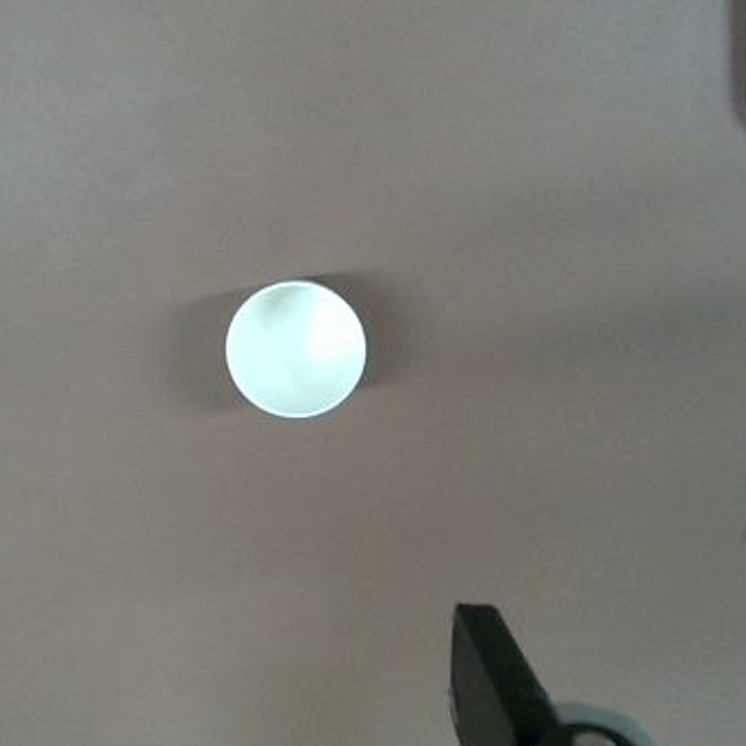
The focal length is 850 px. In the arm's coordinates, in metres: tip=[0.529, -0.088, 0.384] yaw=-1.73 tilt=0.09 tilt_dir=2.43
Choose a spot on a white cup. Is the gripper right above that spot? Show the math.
White cup: at (296, 338)
Going straight down, the gripper lands at: (266, 345)
Offset right in the picture ≈ 0.018 m
Offset up in the picture ≈ 0.002 m
Picture right, in the arm's axes = (cos(yaw), sin(yaw)) = (cos(-1.73), sin(-1.73)) = (-0.159, -0.987)
Picture up, in the arm's axes = (-sin(yaw), cos(yaw)) = (0.987, -0.159)
Move = offset right × picture right + offset up × picture up = 0.018 × (-0.159, -0.987) + 0.002 × (0.987, -0.159) = (-0.001, -0.018) m
Target = tip + move = (0.529, -0.088) + (-0.001, -0.018) = (0.528, -0.106) m
Distance to move = √((-0.001)² + (-0.018)²) = 0.018 m
Lined up (within 0.02 m)? 0.018 < 0.02, so yes
